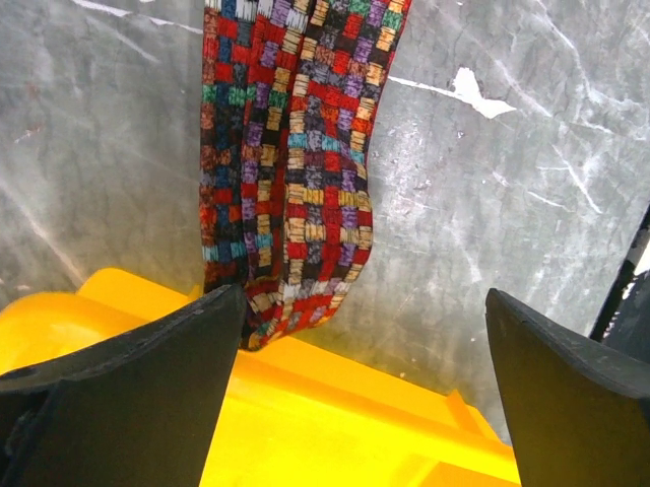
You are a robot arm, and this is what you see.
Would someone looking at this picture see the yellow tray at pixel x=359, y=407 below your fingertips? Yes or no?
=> Yes
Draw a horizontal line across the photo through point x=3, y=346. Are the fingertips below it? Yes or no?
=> No
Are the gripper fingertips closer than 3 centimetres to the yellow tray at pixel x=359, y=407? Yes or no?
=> No
